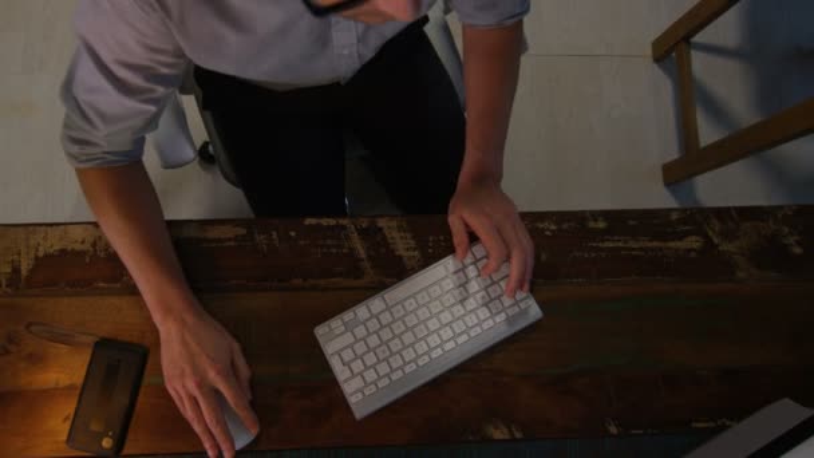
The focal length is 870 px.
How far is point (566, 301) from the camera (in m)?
1.177
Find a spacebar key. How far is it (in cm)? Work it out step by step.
Position in the image: (415, 284)
Endpoints: (386, 300), (445, 269)
Apparent size = √((445 - 386)² + (300 - 269)²) = 67 px
Real size ≈ 8.9 cm
Distance from the camera = focal length · real size / apparent size = 870 · 8.9 / 67 = 115.6 cm
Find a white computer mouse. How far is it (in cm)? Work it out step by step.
Position in the image: (236, 425)
Endpoints: (218, 393), (245, 445)
Apparent size = √((245 - 218)² + (445 - 393)²) = 59 px
Real size ≈ 7.5 cm
Distance from the camera = focal length · real size / apparent size = 870 · 7.5 / 59 = 110.6 cm
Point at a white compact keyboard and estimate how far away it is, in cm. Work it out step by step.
Position in the image: (422, 330)
Endpoints: (334, 372), (529, 295)
Apparent size = √((529 - 334)² + (372 - 295)²) = 210 px
Real size ≈ 27.7 cm
Distance from the camera = focal length · real size / apparent size = 870 · 27.7 / 210 = 114.8 cm
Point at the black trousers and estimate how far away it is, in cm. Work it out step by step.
Position in the image: (319, 126)
Endpoints: (222, 142), (463, 121)
Apparent size = √((463 - 222)² + (142 - 121)²) = 242 px
Real size ≈ 38.6 cm
Distance from the camera = focal length · real size / apparent size = 870 · 38.6 / 242 = 138.8 cm
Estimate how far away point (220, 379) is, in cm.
109.7
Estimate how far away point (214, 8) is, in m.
1.034
